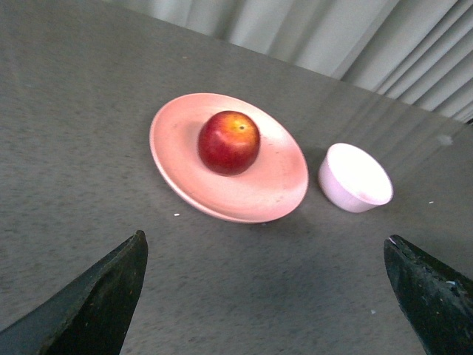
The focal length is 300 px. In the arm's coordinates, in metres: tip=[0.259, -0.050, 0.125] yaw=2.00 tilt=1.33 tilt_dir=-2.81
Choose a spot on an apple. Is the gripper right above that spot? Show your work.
Apple: pixel (229, 137)
Going straight down, the gripper lands: below the picture
Error right in the picture ≈ 0.030 m
Error up in the picture ≈ 0.221 m
Picture right, in the arm's axes = (cos(yaw), sin(yaw)) = (cos(2.00), sin(2.00)) = (-0.416, 0.909)
Picture up, in the arm's axes = (-sin(yaw), cos(yaw)) = (-0.909, -0.416)
Move = error right × picture right + error up × picture up = 0.030 × (-0.416, 0.909) + 0.221 × (-0.909, -0.416) = (-0.213, -0.065) m
New position = tip + move = (0.259, -0.050) + (-0.213, -0.065) = (0.046, -0.115) m
Distance to move = √((-0.213)² + (-0.065)²) = 0.223 m
Lined up (within 0.02 m)? 0.223 ≥ 0.02, so no
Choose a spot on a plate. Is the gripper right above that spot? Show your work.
Plate: pixel (267, 191)
Going straight down, the gripper lands: below the picture
Error right in the picture ≈ 0.108 m
Error up in the picture ≈ 0.215 m
Picture right, in the arm's axes = (cos(yaw), sin(yaw)) = (cos(2.00), sin(2.00)) = (-0.416, 0.909)
Picture up, in the arm's axes = (-sin(yaw), cos(yaw)) = (-0.909, -0.416)
Move = error right × picture right + error up × picture up = 0.108 × (-0.416, 0.909) + 0.215 × (-0.909, -0.416) = (-0.240, 0.009) m
New position = tip + move = (0.259, -0.050) + (-0.240, 0.009) = (0.019, -0.041) m
Distance to move = √((-0.240)² + 0.009²) = 0.240 m
Lined up (within 0.02 m)? 0.240 ≥ 0.02, so no
